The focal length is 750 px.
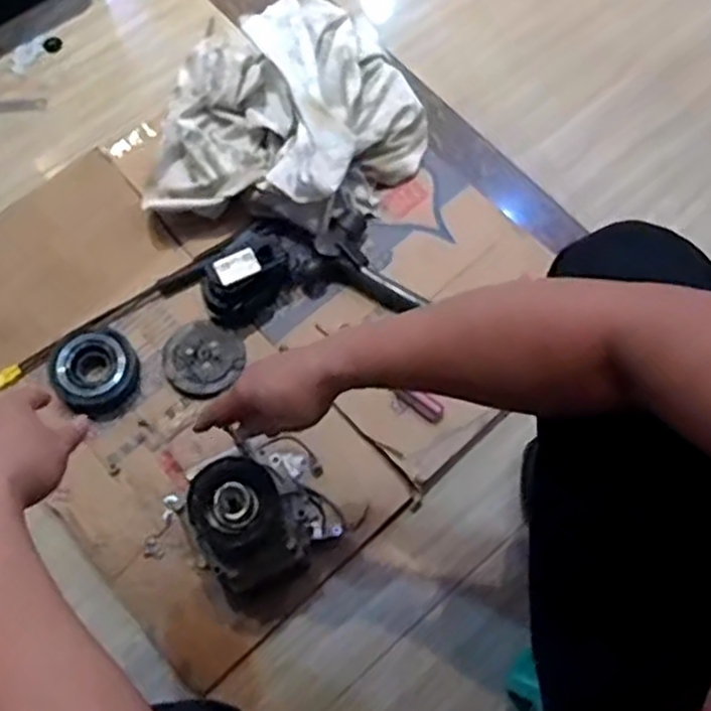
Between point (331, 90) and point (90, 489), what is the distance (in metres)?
0.61

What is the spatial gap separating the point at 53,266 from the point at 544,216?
0.68 m

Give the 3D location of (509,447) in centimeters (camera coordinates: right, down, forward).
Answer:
(18.5, 11.1, 90.5)

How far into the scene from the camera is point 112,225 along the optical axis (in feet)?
3.39

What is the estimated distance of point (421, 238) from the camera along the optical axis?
103.6 cm

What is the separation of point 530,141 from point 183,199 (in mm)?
508

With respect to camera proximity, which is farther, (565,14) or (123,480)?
(565,14)

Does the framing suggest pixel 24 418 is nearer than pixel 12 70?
Yes

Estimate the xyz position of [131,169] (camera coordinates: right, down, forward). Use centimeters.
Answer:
(-30.7, -25.5, 103.2)

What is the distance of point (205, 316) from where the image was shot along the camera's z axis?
3.195 ft

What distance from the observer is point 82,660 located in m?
0.36

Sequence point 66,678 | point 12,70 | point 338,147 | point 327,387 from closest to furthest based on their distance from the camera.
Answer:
1. point 66,678
2. point 327,387
3. point 338,147
4. point 12,70

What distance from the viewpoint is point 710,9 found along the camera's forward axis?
3.917 ft

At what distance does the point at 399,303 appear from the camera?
978 mm

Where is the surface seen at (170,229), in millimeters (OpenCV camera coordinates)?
(-255, -175, 1040)

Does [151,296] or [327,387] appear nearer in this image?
[327,387]

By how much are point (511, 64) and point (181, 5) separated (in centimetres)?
56.2

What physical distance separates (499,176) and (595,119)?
0.533 ft

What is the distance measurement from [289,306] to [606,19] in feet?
2.49

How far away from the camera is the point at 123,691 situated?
1.171 feet

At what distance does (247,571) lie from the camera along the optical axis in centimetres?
75.7

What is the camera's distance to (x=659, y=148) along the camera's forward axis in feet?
3.53

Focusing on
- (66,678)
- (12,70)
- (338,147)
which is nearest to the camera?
(66,678)
